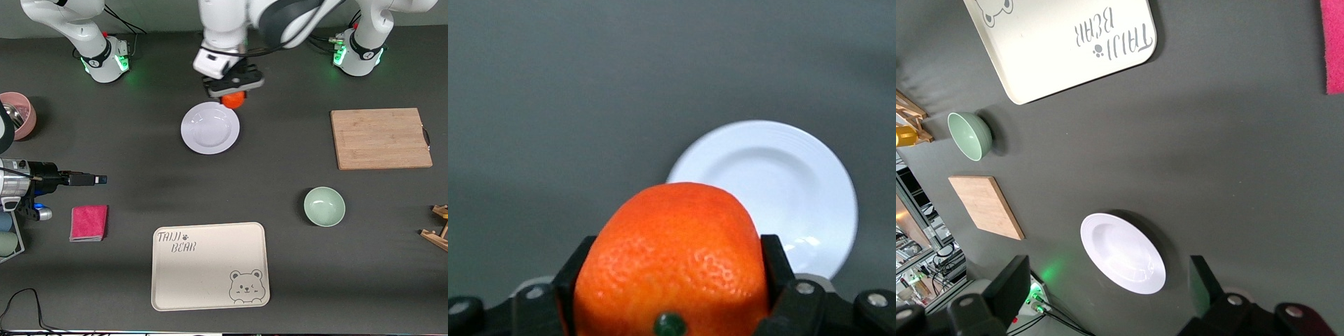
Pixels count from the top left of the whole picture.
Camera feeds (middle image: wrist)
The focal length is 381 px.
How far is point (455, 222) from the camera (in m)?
0.480
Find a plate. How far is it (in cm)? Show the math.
Position in the image: (781, 184)
Opposite edges: (705, 134), (853, 240)
Apparent size = √((853 − 705)² + (240 − 134)²) = 182 px
Physical size ≈ 21.3 cm
Distance = focal length × physical size / apparent size = 381 × 21.3 / 182 = 44.6 cm
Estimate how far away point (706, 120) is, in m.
0.463
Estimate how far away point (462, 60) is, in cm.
46.3
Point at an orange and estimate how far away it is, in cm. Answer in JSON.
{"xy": [672, 268], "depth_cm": 11.5}
